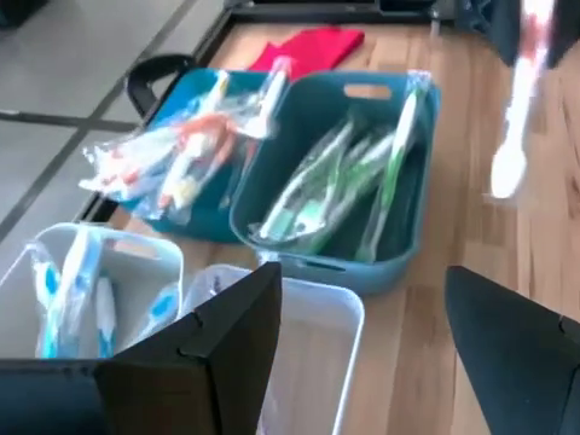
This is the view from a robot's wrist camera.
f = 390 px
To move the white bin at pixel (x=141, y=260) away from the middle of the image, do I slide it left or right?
Left.
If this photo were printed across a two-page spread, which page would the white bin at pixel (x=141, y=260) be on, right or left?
Left.
